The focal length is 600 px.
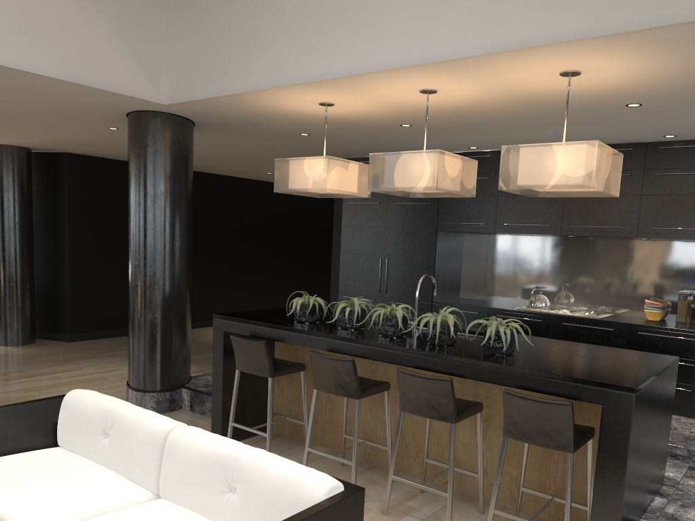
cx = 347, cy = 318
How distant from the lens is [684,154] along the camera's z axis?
5383 millimetres

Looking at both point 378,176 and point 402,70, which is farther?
point 378,176

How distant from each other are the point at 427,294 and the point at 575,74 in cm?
379

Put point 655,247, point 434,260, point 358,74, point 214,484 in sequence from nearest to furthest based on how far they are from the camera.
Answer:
point 214,484
point 358,74
point 655,247
point 434,260

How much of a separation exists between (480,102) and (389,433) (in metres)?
2.47

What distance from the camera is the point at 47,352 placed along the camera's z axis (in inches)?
318

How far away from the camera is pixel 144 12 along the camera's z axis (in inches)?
185

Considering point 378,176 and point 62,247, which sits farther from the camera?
point 62,247

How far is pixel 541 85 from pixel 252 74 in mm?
1997

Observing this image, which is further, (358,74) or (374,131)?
(374,131)

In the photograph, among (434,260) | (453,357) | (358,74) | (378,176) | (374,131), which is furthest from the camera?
(434,260)

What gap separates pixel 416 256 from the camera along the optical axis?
282 inches

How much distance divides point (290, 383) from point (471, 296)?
3.27m

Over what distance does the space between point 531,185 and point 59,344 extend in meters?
7.47

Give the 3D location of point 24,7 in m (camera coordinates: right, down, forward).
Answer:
(-2.17, -2.08, 4.01)

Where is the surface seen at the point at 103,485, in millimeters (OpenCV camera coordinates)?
(-1160, 796, 2847)

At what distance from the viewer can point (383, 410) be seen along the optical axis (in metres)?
4.52

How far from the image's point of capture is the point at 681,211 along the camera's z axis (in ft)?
17.8

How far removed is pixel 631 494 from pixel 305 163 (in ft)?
9.96

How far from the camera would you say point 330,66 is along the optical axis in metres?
3.88

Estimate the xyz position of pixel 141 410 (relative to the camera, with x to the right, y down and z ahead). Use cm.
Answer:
(-105, 47, 305)

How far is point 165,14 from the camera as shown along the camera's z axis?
485cm

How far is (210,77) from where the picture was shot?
181 inches
